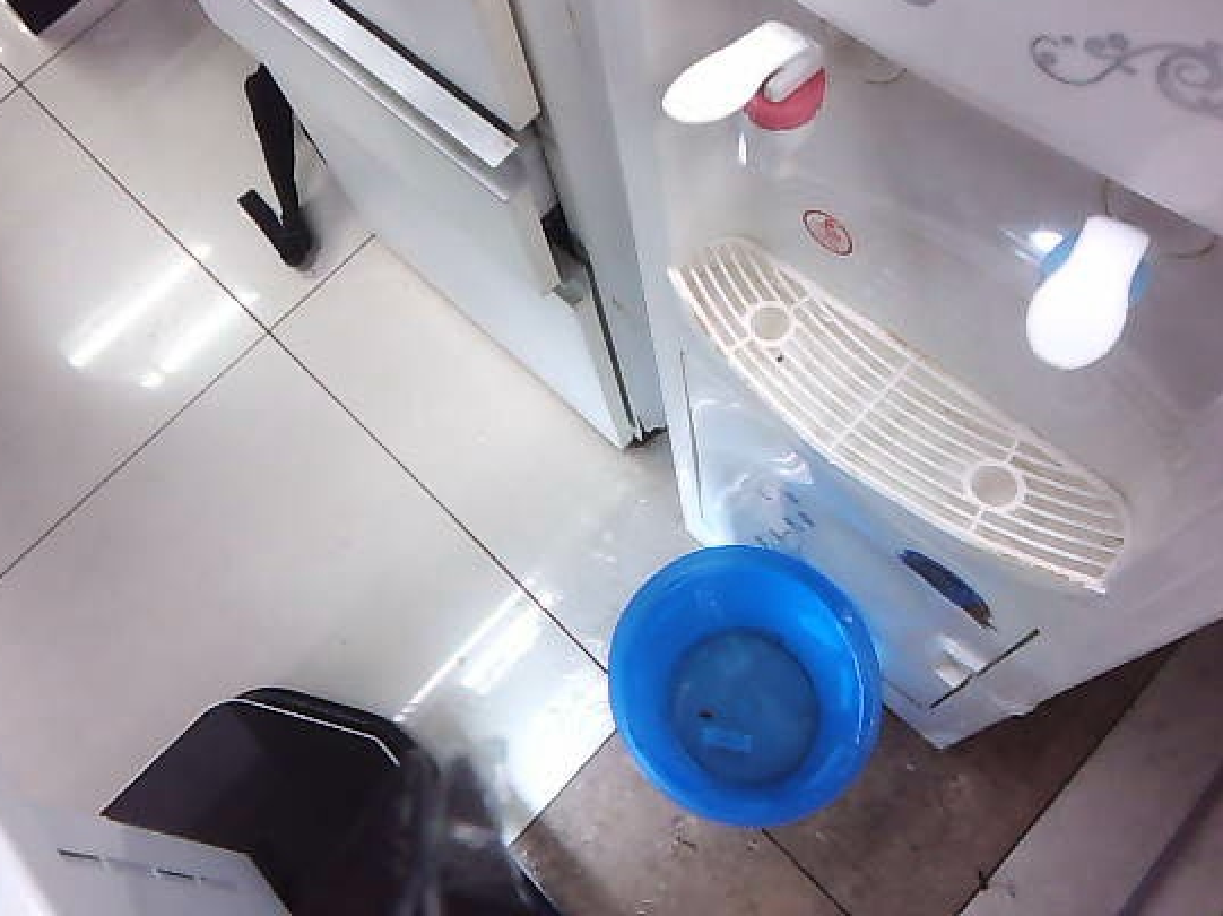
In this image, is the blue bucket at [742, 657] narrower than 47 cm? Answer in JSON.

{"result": true}

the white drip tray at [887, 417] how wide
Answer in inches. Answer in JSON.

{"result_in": 2.4}

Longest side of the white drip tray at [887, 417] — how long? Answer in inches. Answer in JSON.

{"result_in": 8.9}

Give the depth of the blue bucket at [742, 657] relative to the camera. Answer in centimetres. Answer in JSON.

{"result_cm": 91.7}

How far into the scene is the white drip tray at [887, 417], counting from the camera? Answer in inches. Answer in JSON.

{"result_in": 18.1}

